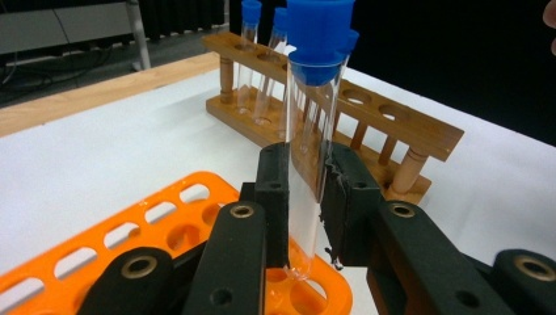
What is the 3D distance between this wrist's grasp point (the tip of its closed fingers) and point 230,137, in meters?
0.199

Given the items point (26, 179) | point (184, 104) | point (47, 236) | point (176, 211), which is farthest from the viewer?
point (184, 104)

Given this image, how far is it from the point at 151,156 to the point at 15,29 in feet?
4.838

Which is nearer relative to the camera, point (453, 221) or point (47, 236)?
point (47, 236)

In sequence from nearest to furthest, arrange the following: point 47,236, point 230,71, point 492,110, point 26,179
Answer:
point 47,236 → point 26,179 → point 230,71 → point 492,110

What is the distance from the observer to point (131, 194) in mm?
230

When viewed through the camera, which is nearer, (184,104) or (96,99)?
(184,104)

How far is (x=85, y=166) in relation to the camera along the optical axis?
249 millimetres

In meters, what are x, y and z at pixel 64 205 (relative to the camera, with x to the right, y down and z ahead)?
(-0.163, 0.036, 0.217)

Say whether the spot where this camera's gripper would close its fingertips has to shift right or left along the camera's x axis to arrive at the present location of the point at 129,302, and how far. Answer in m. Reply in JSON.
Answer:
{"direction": "left", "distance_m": 0.036}

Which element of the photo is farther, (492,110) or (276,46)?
(492,110)

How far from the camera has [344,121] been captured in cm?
34.1

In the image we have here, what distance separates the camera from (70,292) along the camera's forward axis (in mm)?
125

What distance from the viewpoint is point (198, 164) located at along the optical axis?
265mm

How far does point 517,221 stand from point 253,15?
290 millimetres

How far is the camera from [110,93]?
1.252 ft

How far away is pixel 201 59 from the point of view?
493 mm

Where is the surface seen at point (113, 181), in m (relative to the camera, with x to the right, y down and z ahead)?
(-0.139, 0.020, 0.239)

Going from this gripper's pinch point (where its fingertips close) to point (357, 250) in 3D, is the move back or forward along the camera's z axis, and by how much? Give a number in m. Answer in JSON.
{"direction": "back", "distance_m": 0.034}

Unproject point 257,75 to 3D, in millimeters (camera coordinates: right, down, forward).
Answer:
(-30, -122, 422)

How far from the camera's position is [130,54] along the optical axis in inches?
73.72

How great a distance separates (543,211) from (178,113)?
377mm

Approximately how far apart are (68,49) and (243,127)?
1.986 metres

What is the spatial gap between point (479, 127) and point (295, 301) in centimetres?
35.8

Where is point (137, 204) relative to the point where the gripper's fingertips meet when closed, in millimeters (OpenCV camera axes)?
(-91, 19, 51)

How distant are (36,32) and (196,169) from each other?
1523 millimetres

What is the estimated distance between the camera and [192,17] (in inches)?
86.93
